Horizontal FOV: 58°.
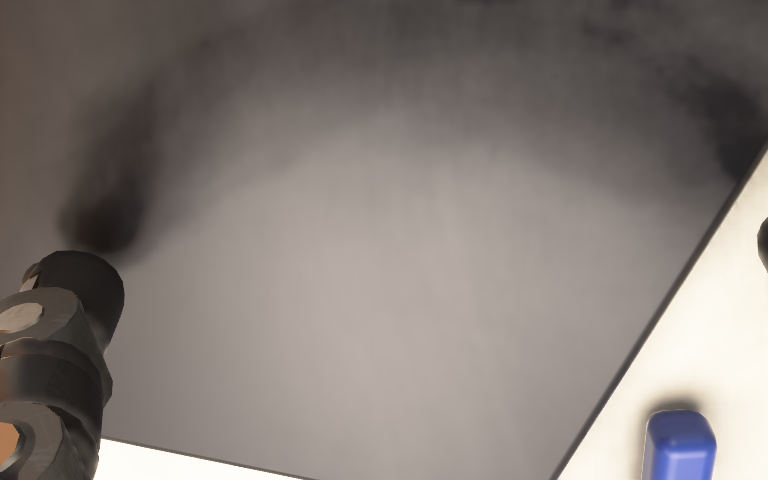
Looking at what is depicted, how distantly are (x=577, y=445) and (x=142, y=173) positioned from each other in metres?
0.127

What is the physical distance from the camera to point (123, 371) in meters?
0.170

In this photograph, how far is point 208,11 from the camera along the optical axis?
0.122 metres

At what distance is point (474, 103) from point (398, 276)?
1.68 inches

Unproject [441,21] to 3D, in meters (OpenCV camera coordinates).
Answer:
(0.010, -0.039, 0.122)

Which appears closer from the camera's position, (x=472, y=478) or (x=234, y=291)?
(x=234, y=291)

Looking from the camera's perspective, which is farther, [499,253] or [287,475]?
[287,475]

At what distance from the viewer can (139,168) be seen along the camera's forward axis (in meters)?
0.140

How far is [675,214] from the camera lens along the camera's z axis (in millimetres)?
142

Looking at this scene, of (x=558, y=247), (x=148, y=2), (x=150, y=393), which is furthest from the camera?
(x=150, y=393)

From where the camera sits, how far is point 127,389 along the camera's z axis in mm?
174

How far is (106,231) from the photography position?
14.8 cm

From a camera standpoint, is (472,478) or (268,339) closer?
(268,339)

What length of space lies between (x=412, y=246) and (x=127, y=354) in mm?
76

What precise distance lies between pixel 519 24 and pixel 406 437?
108mm

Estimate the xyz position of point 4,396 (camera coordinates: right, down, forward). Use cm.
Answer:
(-5.4, 2.2, 9.8)

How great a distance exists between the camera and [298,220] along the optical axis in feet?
0.477

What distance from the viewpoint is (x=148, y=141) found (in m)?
0.136

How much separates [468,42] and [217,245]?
68 millimetres

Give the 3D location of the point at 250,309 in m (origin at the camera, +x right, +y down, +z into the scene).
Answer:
(-0.031, 0.016, 0.159)

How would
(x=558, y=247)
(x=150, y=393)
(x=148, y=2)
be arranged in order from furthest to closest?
1. (x=150, y=393)
2. (x=558, y=247)
3. (x=148, y=2)

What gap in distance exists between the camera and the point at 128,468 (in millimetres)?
205

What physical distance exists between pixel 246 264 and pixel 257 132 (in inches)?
1.26
